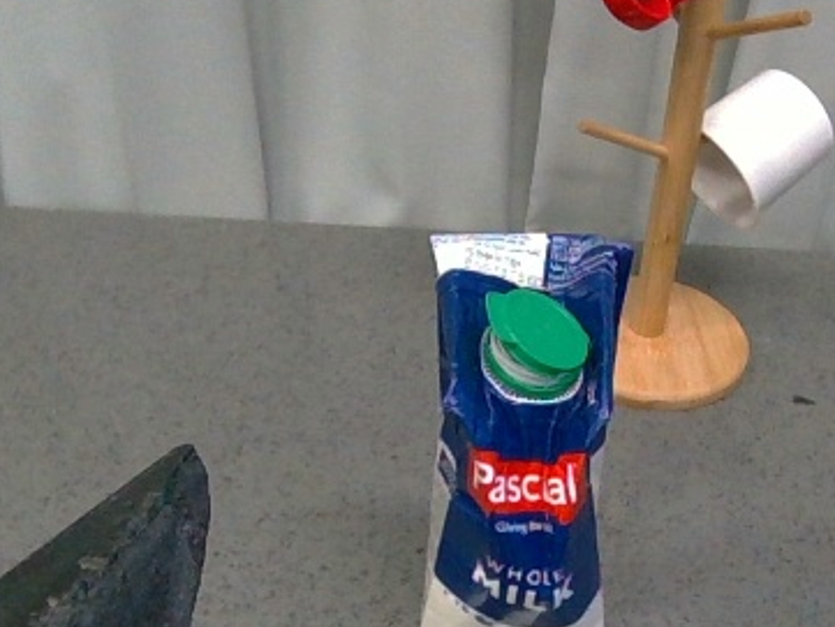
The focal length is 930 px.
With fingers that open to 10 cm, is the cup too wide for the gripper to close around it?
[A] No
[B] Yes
A
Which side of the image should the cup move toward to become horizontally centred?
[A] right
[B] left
B
